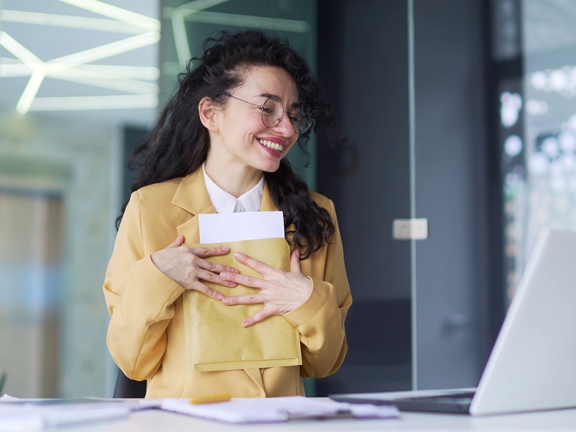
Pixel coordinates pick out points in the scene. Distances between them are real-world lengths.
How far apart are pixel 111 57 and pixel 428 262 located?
8.03ft

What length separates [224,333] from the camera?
1.54 metres

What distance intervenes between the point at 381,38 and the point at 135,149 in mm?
2000

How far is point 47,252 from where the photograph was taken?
19.2 feet

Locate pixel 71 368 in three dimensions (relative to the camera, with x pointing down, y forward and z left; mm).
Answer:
(1190, 5697, 1684)

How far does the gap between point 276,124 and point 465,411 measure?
0.99 m

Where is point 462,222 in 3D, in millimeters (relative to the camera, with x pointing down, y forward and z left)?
(32, 3342, -815)

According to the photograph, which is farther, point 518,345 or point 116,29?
point 116,29

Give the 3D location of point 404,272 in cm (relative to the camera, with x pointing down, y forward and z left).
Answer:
(28, 355, -58)

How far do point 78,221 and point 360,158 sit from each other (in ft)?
9.67

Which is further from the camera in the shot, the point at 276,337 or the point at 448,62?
the point at 448,62

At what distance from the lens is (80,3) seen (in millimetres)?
4111

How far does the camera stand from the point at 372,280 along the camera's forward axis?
3.65 meters

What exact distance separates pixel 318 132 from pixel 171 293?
769 millimetres

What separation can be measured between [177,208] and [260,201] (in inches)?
8.6

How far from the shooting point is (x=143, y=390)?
169 cm

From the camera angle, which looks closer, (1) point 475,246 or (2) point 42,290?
(1) point 475,246

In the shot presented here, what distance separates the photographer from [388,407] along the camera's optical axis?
3.09 ft

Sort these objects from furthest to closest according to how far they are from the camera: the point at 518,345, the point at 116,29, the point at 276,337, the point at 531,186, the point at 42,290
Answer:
1. the point at 42,290
2. the point at 116,29
3. the point at 531,186
4. the point at 276,337
5. the point at 518,345

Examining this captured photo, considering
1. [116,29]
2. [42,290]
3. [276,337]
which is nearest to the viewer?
[276,337]

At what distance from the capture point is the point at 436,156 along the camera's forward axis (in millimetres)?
3300

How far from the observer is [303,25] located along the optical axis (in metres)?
3.96

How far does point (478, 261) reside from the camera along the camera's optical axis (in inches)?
132
